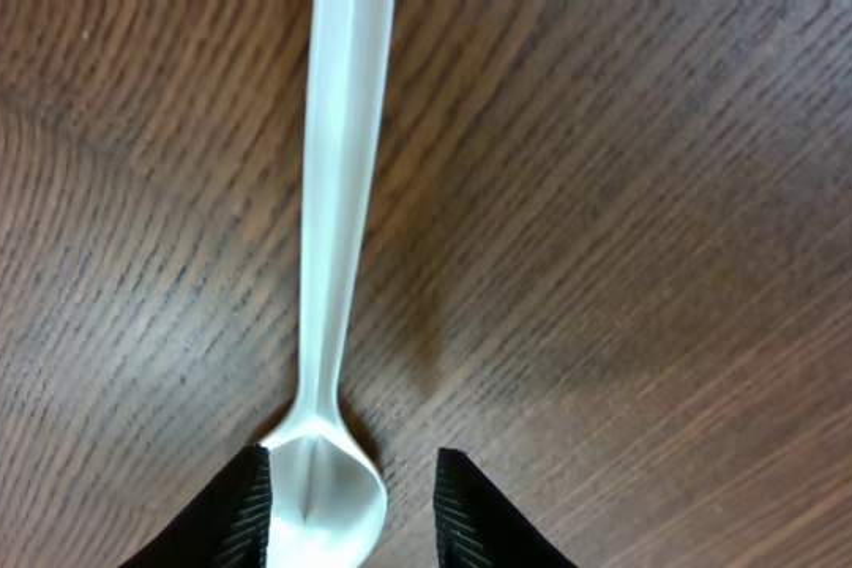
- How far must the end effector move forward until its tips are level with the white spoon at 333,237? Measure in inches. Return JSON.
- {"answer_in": 0.5}
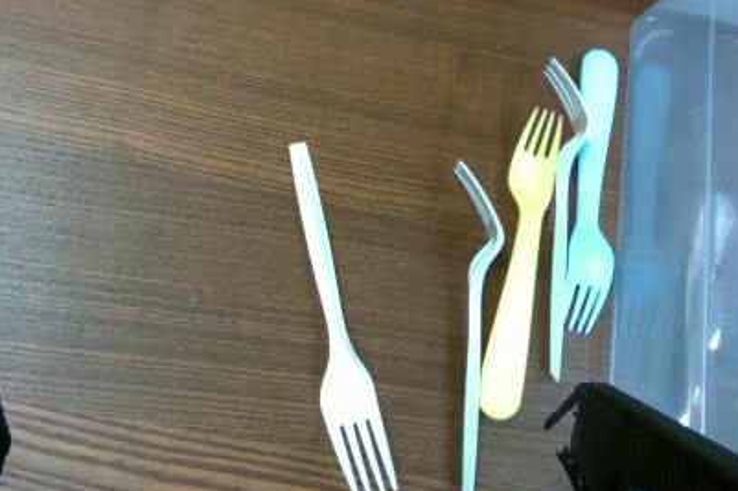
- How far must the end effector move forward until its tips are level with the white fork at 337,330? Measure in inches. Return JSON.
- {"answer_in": 6.2}
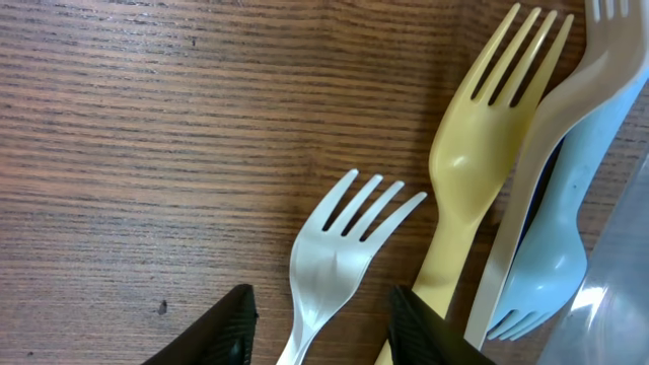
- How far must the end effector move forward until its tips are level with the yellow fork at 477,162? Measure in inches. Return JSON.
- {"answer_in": 0.8}
